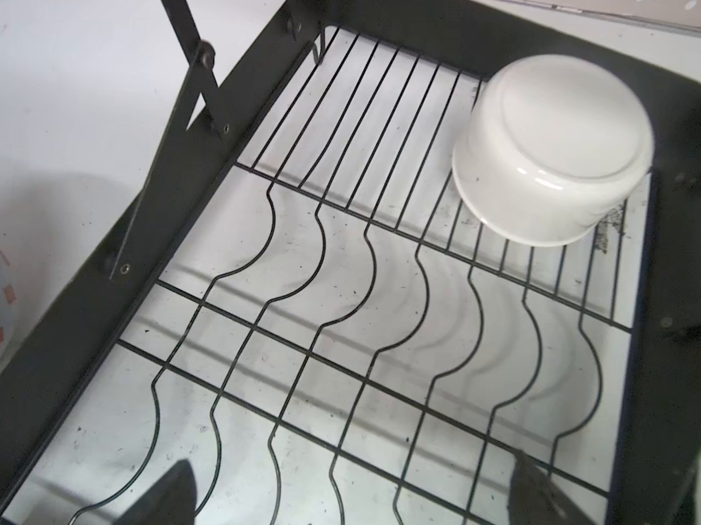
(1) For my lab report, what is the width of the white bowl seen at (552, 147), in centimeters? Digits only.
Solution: 9.7
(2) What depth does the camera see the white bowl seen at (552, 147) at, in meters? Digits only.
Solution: 0.202
